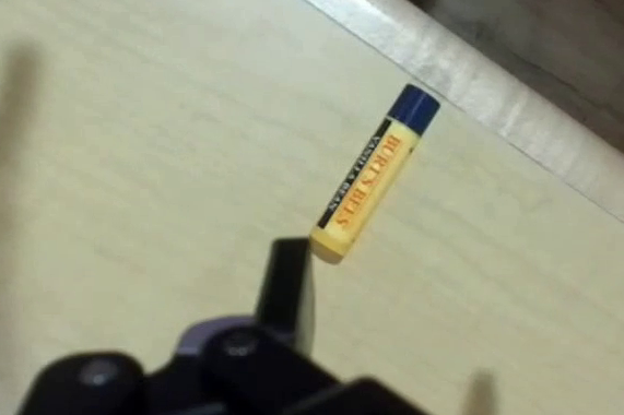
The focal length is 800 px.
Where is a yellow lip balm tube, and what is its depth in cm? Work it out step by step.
Position in the image: (367, 185)
Endpoints: (321, 255), (425, 92)
Span in pixels = √((425 − 321)² + (255 − 92)²) = 193 px
True span ≈ 7.4 cm
Distance = focal length × true span ÷ span in pixels = 800 × 7.4 ÷ 193 = 30.7 cm
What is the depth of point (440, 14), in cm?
113.5
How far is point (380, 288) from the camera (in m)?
0.315
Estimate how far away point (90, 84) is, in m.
0.297
